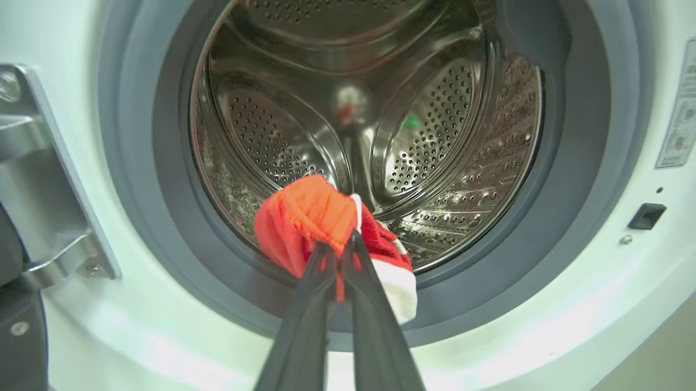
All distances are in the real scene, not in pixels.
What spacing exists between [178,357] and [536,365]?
0.32m

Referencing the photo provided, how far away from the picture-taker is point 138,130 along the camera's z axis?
127mm

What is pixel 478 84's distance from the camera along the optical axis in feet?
1.42

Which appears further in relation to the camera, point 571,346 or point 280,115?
point 280,115

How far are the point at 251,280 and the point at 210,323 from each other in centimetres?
4.2

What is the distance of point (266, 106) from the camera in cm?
43.4

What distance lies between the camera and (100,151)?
132mm

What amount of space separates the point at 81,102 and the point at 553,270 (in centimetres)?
31.1

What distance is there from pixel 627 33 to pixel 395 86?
318 mm

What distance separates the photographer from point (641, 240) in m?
0.19

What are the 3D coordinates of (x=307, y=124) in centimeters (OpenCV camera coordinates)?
(-6.9, -11.1, 45.3)

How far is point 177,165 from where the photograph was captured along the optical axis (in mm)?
157

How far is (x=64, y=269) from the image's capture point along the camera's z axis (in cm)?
14.3

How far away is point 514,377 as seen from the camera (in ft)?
0.83

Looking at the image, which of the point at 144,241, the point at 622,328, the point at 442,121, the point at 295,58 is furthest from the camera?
the point at 442,121

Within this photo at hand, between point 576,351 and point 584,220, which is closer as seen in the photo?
point 584,220

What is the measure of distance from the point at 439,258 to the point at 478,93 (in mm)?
303

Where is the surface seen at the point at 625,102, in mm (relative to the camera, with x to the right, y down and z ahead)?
(148, -47, 135)

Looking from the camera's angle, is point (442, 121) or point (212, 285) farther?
point (442, 121)

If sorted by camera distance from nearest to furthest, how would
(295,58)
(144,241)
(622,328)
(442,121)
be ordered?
(144,241), (622,328), (295,58), (442,121)

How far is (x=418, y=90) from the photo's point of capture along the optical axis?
1.405 feet

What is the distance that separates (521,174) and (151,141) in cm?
27.6

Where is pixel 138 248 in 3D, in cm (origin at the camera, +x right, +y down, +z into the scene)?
(-13.3, 3.8, 16.5)
